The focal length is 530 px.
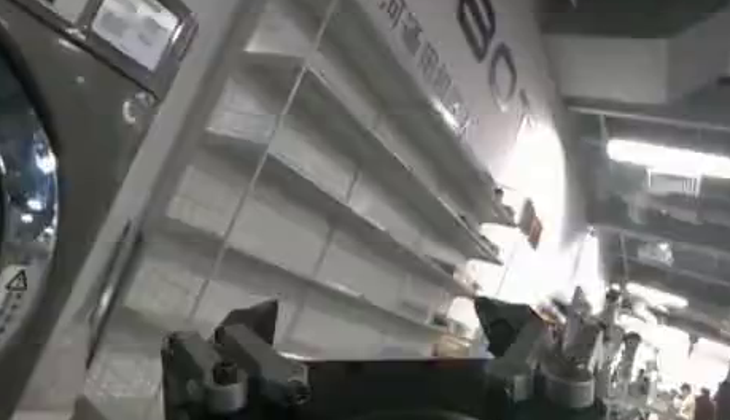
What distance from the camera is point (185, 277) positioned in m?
2.006

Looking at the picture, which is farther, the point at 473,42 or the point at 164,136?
the point at 473,42

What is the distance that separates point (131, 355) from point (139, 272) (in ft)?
1.024

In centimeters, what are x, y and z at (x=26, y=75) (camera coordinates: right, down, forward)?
(-38.3, -15.2, 58.0)

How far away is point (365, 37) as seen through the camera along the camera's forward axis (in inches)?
86.65

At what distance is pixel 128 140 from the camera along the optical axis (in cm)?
71.0

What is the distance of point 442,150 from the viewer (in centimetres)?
339.6

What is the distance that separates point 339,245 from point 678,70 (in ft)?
12.322

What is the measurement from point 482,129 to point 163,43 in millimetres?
3692

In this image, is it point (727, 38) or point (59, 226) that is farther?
point (727, 38)

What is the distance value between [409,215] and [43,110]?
3.094 meters

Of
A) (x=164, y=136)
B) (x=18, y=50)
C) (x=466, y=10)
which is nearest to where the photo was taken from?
(x=18, y=50)

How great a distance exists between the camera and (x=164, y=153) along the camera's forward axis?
6.159ft

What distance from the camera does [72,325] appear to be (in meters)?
1.724

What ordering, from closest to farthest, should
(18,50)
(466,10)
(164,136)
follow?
(18,50) < (164,136) < (466,10)

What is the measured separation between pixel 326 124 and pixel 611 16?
346.1 cm

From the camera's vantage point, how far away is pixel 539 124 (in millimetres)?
5298

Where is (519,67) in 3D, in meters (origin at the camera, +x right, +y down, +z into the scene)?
(1.319, -1.217, 4.469)

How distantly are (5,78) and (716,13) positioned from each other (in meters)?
5.052

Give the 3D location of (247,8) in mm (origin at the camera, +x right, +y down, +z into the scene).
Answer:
(-453, -773, 1987)

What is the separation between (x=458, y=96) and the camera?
3.679 meters

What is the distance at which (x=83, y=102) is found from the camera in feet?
2.104

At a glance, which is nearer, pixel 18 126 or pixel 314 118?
pixel 18 126
